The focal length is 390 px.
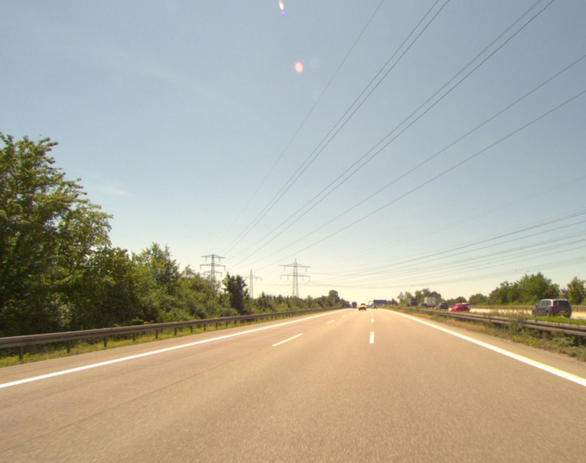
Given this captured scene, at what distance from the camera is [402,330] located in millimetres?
20945

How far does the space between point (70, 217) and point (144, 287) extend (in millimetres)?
8098

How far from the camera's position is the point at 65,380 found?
403 inches

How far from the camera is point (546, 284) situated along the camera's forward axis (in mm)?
67585

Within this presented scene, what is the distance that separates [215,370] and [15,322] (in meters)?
13.3

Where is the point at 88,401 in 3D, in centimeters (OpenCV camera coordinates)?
(-373, 320, 770)

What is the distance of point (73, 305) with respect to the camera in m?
21.9

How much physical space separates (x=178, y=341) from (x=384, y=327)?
12185mm

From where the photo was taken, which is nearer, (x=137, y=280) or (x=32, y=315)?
(x=32, y=315)

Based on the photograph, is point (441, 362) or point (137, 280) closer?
point (441, 362)

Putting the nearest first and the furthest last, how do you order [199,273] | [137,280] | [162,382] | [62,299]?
[162,382]
[62,299]
[137,280]
[199,273]

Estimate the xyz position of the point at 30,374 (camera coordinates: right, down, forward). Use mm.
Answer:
(-6905, 3954, 11603)

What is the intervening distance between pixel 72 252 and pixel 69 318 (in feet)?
13.1

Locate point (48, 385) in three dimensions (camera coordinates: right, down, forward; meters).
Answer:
(-5.43, 3.57, 9.66)

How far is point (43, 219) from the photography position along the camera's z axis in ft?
73.7

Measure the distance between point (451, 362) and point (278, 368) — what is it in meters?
4.55

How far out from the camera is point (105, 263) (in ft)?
82.4

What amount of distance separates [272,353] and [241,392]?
5984 mm

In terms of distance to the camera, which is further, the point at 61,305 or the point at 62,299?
the point at 62,299

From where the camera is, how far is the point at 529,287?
69114mm

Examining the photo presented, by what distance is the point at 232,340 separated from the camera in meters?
18.9

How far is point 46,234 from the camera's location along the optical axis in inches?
860

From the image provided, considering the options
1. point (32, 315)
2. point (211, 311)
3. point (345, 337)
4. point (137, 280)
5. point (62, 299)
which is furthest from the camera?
point (211, 311)
